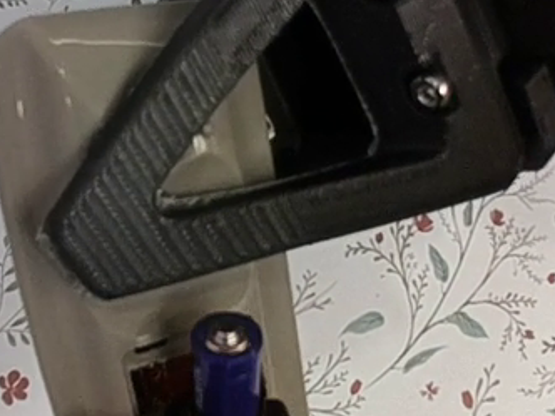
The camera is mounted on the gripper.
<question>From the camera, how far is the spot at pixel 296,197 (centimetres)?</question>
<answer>8.8</answer>
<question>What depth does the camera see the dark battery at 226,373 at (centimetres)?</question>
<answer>7.9</answer>
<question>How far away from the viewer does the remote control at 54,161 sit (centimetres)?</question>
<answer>8.1</answer>
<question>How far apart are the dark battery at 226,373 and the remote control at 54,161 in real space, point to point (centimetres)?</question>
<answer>4.0</answer>
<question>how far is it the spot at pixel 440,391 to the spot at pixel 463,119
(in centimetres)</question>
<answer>25.1</answer>
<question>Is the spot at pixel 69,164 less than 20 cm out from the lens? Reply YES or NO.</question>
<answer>YES.</answer>
